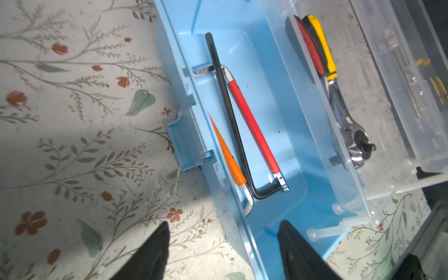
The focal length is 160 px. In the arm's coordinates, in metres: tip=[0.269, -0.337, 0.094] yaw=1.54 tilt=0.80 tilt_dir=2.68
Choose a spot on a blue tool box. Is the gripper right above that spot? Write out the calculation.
Blue tool box: pixel (282, 115)
Where the gripper would land: (192, 210)
Gap right in the image ≈ 0.126 m
Gap up in the image ≈ 0.117 m
Image right, in the arm's axes = (cos(yaw), sin(yaw)) = (cos(1.54), sin(1.54)) = (0.031, 1.000)
Image up, in the arm's axes = (-sin(yaw), cos(yaw)) = (-1.000, 0.031)
Move = gap right × image right + gap up × image up = 0.126 × (0.031, 1.000) + 0.117 × (-1.000, 0.031) = (-0.113, 0.130) m
Target = tip + move = (0.269, -0.337) + (-0.113, 0.130) = (0.156, -0.207) m
Distance to move = √((-0.113)² + 0.130²) = 0.172 m
Lined up (within 0.02 m)? 0.172 ≥ 0.02, so no
